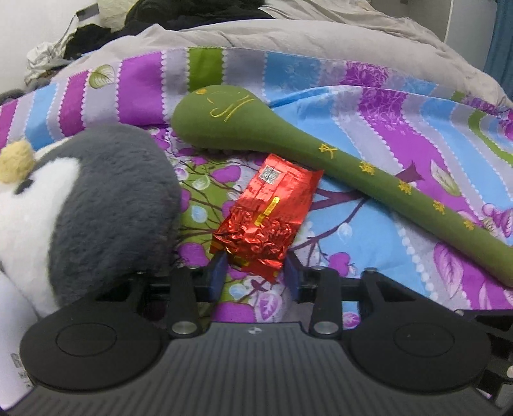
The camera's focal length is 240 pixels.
Input: Switching this landscape shot to portrait by rotating it 90 degrees to the right, is the plush penguin below or above the red foil packet located at <267, 218>?
Output: Above
Input: Which way should a virtual pan shift the view, right or left, so that the plush penguin drifts toward the centre?
Output: Left
Input: Were the two exactly the same model, which would appear tinier in this gripper's view, the long green plush or the plush penguin?
Output: The long green plush
Input: Suppose a sound pulse were emitted from the camera. Which would it hit later, the plush penguin or the red foil packet located at <267, 218>?
Output: The red foil packet
